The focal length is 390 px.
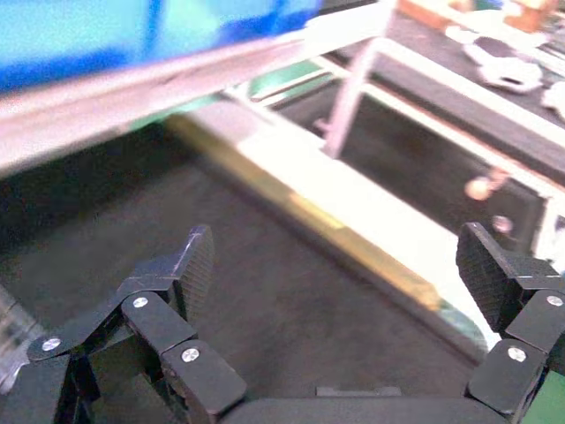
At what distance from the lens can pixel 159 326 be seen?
99 millimetres

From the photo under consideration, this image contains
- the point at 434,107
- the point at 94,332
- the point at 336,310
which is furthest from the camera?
the point at 434,107

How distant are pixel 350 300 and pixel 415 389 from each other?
110 millimetres

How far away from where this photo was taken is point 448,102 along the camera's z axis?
2.863 feet

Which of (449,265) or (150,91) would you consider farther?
(449,265)

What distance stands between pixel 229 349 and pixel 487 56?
1.167 m

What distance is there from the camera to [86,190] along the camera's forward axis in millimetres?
458

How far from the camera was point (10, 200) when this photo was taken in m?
0.429

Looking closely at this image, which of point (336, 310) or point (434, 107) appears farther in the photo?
point (434, 107)

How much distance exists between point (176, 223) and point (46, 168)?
0.170m

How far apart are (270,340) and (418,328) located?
6.70 inches

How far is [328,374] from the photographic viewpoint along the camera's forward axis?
1.172 ft

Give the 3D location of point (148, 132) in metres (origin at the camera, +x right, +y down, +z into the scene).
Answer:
(-0.185, -0.111, 0.552)

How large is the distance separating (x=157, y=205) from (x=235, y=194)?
95mm

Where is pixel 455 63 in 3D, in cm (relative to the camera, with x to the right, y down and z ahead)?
(53.1, -45.5, 113.5)

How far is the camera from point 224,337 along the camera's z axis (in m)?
0.364

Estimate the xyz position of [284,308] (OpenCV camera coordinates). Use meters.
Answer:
(0.003, 0.101, 0.401)

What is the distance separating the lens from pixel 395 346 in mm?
396

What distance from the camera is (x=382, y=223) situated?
52.2 centimetres

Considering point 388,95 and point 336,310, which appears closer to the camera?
point 336,310

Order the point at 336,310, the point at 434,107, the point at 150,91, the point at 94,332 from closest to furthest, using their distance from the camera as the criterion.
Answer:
1. the point at 94,332
2. the point at 150,91
3. the point at 336,310
4. the point at 434,107

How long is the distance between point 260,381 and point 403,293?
7.96 inches

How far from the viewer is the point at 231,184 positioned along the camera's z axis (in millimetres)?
512
